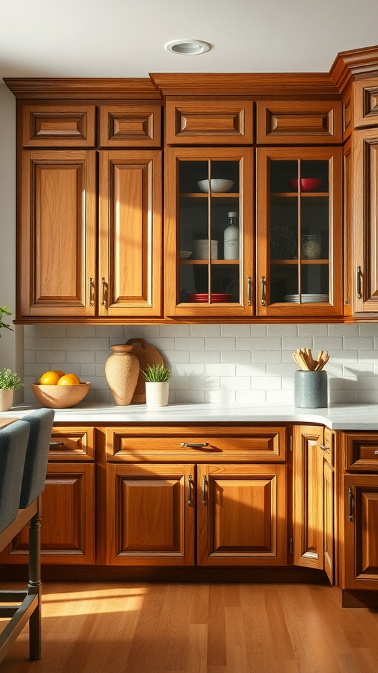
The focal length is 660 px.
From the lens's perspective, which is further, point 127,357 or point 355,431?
point 127,357

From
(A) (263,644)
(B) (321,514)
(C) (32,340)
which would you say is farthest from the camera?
(C) (32,340)

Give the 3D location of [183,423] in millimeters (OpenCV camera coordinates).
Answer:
(-28, 450, 3412)

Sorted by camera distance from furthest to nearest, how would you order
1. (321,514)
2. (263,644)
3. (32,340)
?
(32,340) → (321,514) → (263,644)

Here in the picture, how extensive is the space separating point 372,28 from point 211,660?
9.30 ft

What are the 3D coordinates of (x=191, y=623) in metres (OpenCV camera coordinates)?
(0.01, 1.29, 2.99)

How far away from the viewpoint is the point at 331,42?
10.4 feet

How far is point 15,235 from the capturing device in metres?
3.74

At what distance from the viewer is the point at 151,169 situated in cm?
369

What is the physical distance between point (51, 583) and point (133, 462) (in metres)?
0.79

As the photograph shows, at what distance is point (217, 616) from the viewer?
10.0ft

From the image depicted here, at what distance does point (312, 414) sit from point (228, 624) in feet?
3.58

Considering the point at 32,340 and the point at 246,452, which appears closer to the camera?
the point at 246,452

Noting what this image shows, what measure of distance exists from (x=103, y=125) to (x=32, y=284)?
3.20ft

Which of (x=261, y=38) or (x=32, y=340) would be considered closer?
(x=261, y=38)

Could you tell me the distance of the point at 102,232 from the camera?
3683 mm

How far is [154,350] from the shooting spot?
4.01 m

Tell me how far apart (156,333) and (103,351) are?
0.34 metres

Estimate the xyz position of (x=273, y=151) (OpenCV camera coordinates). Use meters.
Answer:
(0.47, -1.02, 3.64)

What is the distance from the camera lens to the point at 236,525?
11.2 ft

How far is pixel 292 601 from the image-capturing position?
325 centimetres

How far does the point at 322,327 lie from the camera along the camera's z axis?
401cm

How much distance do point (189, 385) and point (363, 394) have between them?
3.44ft
